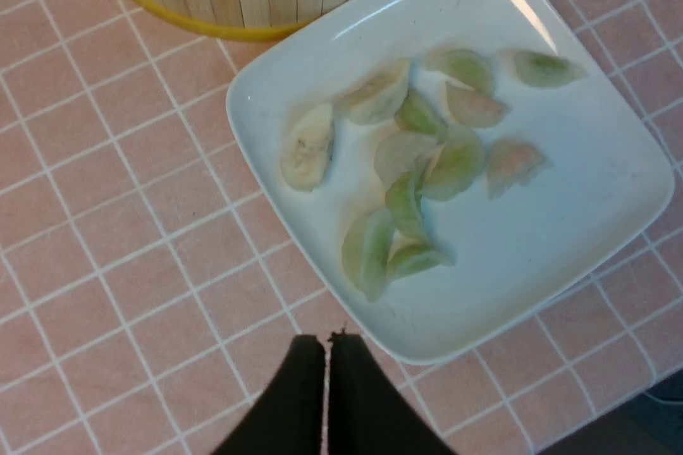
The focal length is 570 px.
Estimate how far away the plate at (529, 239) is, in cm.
39.1
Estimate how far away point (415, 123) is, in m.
0.377
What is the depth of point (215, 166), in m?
0.385
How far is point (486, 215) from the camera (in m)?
0.383
